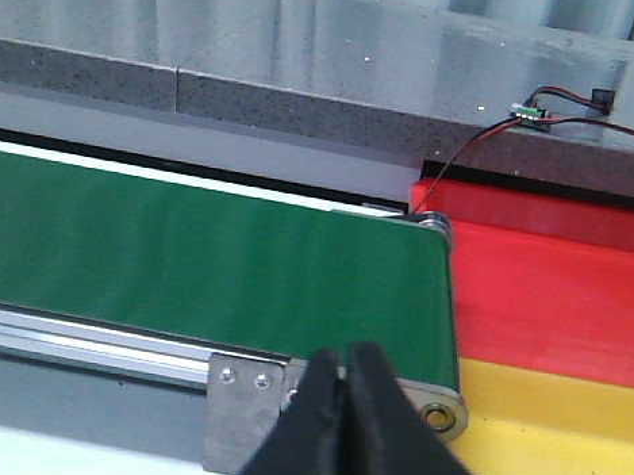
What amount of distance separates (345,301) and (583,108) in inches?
15.32

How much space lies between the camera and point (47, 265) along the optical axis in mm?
332

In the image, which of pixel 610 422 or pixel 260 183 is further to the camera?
pixel 260 183

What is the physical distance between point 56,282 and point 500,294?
0.313 m

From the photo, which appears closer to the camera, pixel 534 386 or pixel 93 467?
pixel 93 467

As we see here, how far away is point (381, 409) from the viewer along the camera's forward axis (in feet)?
0.293

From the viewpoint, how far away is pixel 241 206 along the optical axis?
41.5 centimetres

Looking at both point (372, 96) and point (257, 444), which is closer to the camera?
point (257, 444)

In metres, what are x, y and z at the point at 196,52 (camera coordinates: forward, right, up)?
(0.623, -0.112, 0.173)

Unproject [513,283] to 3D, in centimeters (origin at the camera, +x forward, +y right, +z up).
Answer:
(51.0, 15.1, -3.5)

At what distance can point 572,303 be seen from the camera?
19.47 inches

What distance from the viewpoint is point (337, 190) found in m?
0.609

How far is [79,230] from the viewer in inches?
14.41

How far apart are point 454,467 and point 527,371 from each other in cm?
31.6

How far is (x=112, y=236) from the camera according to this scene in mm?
365

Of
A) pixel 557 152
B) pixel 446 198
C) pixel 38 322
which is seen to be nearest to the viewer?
pixel 38 322

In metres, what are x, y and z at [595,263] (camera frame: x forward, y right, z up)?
(0.555, 0.234, -0.022)

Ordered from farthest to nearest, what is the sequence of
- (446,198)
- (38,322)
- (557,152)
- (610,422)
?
1. (446,198)
2. (557,152)
3. (610,422)
4. (38,322)

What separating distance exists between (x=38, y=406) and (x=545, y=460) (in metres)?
0.263

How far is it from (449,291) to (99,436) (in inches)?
7.60

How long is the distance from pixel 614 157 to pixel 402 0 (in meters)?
0.673

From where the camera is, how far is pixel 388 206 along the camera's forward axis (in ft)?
1.999

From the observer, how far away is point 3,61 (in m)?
0.581
